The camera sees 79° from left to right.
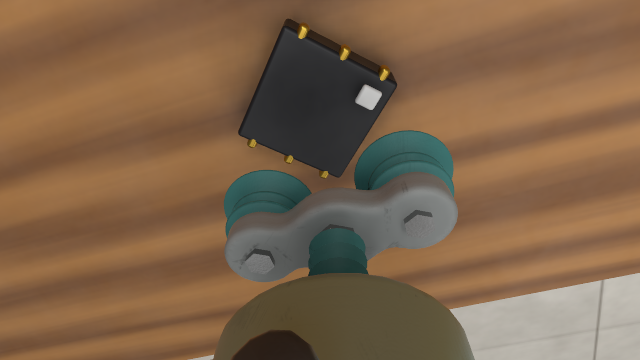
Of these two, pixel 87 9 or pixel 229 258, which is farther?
pixel 87 9

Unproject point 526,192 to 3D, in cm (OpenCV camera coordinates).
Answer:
(12.8, 0.8, 23.9)

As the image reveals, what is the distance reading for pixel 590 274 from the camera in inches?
10.89

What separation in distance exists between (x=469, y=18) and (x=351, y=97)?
6.8cm

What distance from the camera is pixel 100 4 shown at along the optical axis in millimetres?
183

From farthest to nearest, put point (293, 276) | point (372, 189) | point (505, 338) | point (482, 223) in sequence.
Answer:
point (505, 338) → point (293, 276) → point (482, 223) → point (372, 189)

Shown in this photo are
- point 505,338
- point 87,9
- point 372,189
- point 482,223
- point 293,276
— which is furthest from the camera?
point 505,338

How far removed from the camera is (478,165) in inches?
8.99

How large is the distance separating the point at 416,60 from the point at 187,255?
19.6cm

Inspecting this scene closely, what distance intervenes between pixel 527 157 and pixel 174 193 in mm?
214

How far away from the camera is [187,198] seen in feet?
0.798

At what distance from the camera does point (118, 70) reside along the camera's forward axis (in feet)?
0.655

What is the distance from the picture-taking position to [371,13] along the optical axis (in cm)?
18.4

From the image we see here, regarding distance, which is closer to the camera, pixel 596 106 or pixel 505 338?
pixel 596 106

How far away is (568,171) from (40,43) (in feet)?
0.975

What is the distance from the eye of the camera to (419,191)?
0.339 feet

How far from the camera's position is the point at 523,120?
0.213 m

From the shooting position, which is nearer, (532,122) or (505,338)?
(532,122)

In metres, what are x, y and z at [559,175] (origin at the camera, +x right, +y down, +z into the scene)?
(0.144, -0.003, 0.232)

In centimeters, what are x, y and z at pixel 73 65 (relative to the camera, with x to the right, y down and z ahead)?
(-12.7, -5.9, 19.8)

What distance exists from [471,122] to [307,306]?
18.2 cm

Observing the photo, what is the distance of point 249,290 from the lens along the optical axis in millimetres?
289

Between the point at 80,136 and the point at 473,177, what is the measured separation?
231mm
